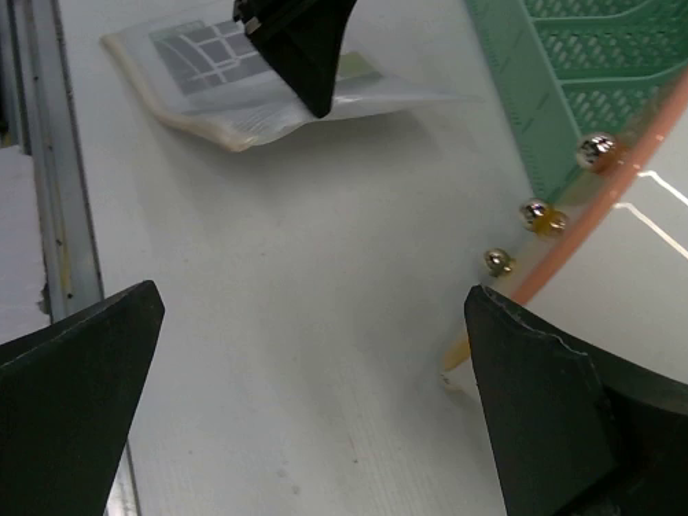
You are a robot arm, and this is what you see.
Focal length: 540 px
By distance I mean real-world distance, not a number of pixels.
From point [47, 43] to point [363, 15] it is 34.5 centimetres.
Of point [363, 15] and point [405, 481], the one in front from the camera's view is point [405, 481].
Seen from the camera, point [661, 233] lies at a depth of 22.7 centimetres.
